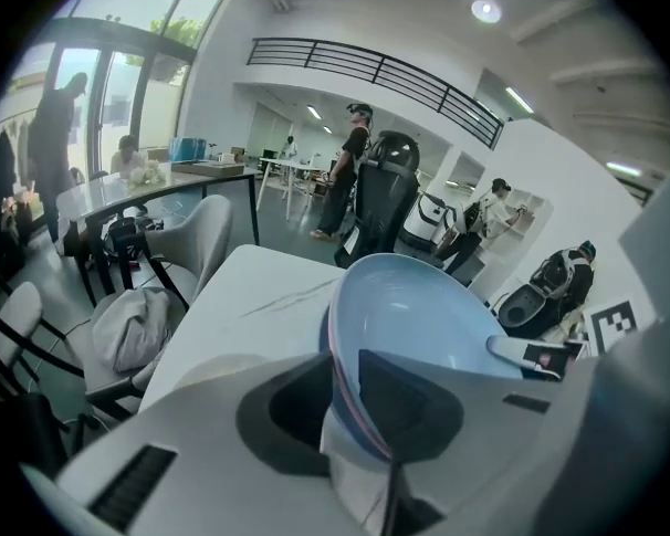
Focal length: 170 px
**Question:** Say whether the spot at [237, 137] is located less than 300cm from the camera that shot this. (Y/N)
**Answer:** N

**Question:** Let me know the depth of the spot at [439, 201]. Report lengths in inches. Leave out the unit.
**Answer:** 104.5

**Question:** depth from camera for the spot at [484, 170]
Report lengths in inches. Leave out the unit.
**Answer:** 105.0

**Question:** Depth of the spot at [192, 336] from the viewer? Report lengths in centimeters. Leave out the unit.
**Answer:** 13.1

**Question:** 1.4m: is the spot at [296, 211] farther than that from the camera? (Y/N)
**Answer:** Y

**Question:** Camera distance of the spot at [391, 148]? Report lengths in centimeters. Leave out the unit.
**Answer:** 64.7

